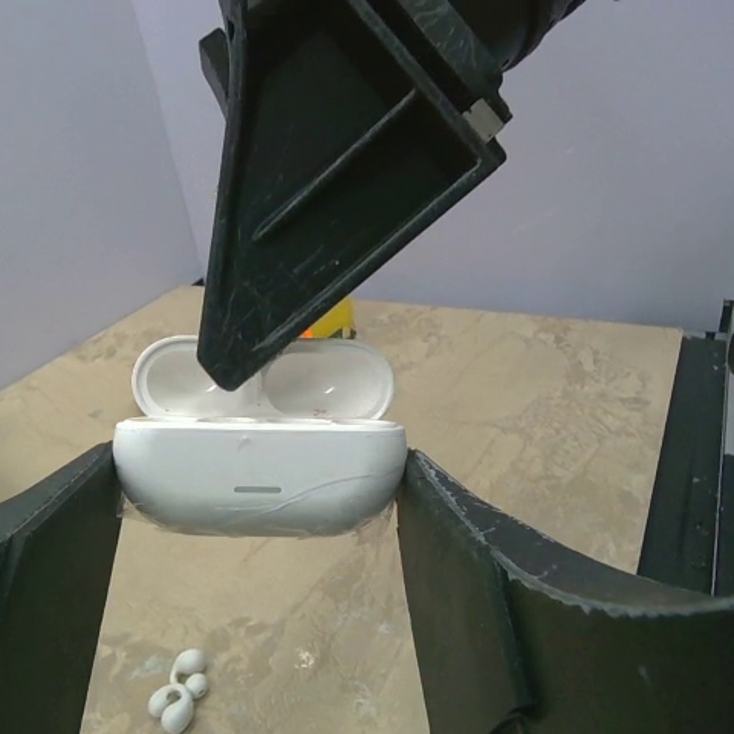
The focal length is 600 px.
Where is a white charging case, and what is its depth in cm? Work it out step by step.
Pixel: (291, 454)
Edges: (115, 434), (406, 440)
Span in pixels = √((406 - 115)² + (440 - 434)²) = 291 px
Real span ≈ 6.4 cm
Depth = focal length · real span / span in pixels = 600 · 6.4 / 291 = 13.2 cm
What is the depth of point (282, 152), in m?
0.139
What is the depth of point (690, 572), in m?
0.357
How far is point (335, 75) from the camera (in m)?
0.138
